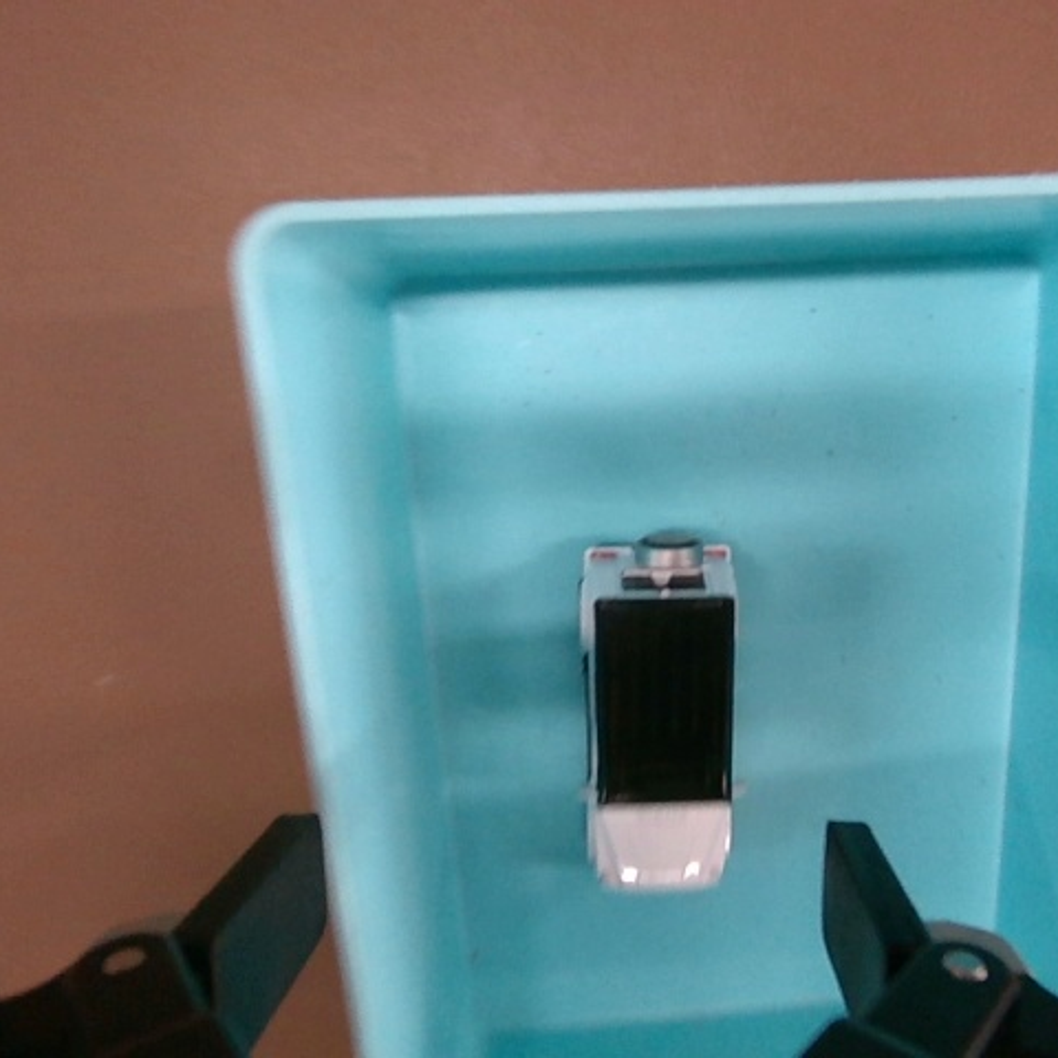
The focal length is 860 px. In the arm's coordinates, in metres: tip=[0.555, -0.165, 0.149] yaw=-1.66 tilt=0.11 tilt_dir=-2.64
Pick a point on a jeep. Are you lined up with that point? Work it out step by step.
Jeep: at (664, 717)
Spot straight below the gripper: (578, 642)
Offset right in the picture ≈ 0.027 m
Offset up in the picture ≈ -0.019 m
Picture right, in the arm's axes = (cos(yaw), sin(yaw)) = (cos(-1.66), sin(-1.66)) = (-0.089, -0.996)
Picture up, in the arm's axes = (-sin(yaw), cos(yaw)) = (0.996, -0.089)
Move = offset right * picture right + offset up * picture up = 0.027 * (-0.089, -0.996) + (-0.019) * (0.996, -0.089) = (-0.021, -0.025) m
New position = tip + move = (0.555, -0.165) + (-0.021, -0.025) = (0.534, -0.190) m
Length of the move = sqrt((-0.021)^2 + (-0.025)^2) = 0.033 m
Lined up (within 0.02 m)? 0.033 >= 0.02, so no
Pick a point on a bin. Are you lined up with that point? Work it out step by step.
Bin: at (746, 206)
Spot straight below the gripper: (578, 642)
Offset right in the picture ≈ 0.039 m
Offset up in the picture ≈ 0.124 m
Picture right, in the arm's axes = (cos(yaw), sin(yaw)) = (cos(-1.66), sin(-1.66)) = (-0.089, -0.996)
Picture up, in the arm's axes = (-sin(yaw), cos(yaw)) = (0.996, -0.089)
Move = offset right * picture right + offset up * picture up = 0.039 * (-0.089, -0.996) + 0.124 * (0.996, -0.089) = (0.120, -0.050) m
New position = tip + move = (0.555, -0.165) + (0.120, -0.050) = (0.675, -0.215) m
Length of the move = sqrt(0.120^2 + (-0.050)^2) = 0.130 m
Lined up (within 0.02 m)? 0.130 >= 0.02, so no
